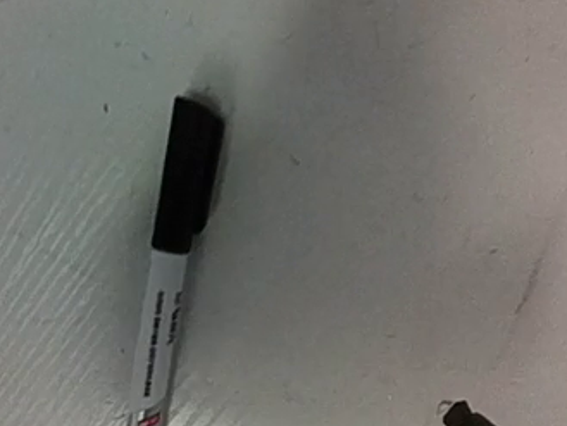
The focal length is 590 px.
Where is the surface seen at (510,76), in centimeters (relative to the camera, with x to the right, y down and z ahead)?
(6.9, -3.9, 16.6)

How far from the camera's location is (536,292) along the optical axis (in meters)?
0.167

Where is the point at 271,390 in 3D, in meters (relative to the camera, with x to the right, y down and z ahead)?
(-0.003, 0.052, 0.168)

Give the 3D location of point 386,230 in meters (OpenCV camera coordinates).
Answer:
(0.029, 0.005, 0.167)

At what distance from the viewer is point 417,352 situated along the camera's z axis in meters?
0.168

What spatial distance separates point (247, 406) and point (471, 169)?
0.094 metres

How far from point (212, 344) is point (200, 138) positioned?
0.193 feet

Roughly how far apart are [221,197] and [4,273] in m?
0.072

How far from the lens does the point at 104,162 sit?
0.167m

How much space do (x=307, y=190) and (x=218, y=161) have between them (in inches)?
1.05

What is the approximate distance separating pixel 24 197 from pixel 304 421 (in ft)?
0.351

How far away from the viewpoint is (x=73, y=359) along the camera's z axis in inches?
6.62

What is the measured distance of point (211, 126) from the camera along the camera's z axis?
16.1 centimetres

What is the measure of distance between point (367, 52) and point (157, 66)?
0.201 feet

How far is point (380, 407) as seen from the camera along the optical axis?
16.8 centimetres

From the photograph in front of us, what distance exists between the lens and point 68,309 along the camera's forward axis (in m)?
0.168

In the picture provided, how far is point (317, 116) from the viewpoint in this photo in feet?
0.546

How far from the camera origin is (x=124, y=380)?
16.9 cm
